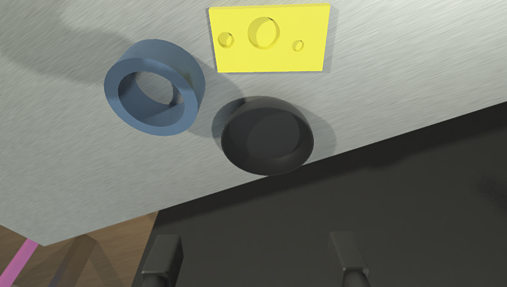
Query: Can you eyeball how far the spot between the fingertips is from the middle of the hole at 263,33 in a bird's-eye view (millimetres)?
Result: 4
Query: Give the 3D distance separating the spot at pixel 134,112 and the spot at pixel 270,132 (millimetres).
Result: 182
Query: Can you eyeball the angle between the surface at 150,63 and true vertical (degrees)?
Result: 90
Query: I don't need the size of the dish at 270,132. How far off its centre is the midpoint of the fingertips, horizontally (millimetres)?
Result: 142
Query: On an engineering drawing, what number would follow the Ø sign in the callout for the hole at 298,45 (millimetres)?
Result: 13
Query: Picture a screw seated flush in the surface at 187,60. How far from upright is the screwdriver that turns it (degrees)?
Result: 90
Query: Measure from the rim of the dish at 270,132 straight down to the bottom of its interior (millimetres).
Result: 28
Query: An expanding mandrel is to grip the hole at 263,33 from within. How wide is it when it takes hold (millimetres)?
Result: 35
